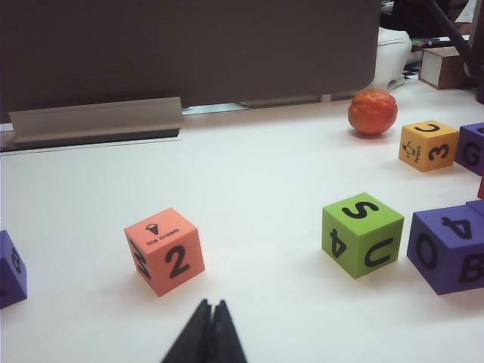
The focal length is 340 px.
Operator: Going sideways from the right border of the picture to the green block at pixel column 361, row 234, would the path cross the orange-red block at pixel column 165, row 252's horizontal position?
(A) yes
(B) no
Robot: B
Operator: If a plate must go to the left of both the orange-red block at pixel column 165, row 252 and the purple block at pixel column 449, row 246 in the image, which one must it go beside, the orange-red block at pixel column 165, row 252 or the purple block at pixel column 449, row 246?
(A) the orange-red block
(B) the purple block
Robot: A
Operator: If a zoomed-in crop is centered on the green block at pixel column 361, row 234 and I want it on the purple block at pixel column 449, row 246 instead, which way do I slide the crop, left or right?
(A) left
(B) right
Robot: B
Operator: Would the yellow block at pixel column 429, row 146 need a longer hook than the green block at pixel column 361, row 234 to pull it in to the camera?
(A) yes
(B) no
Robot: A
